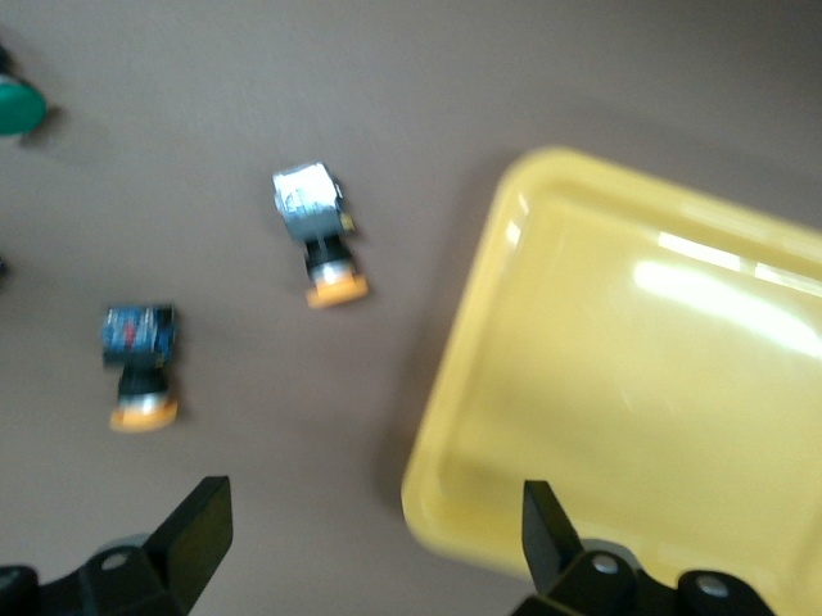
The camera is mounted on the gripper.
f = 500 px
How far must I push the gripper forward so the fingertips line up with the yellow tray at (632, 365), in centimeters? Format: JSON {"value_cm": 17.5}
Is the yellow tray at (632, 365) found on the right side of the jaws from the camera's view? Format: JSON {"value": true}
